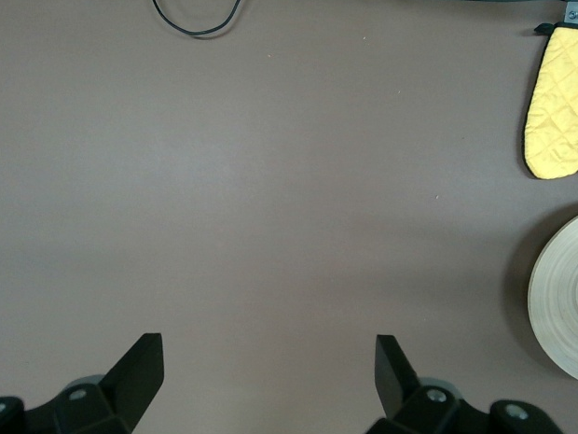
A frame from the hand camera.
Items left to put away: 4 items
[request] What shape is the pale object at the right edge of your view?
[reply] It looks round, like a disc, though part of it is out of view.
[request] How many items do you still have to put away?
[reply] I still have 4 items to put away.
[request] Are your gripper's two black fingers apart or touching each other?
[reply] They are apart, with a wide gap between them.
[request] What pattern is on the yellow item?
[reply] A quilted diamond pattern
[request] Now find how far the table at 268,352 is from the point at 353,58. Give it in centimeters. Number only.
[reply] 51.3
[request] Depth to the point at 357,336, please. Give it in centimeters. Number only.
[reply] 61.2
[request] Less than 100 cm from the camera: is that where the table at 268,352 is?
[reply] yes
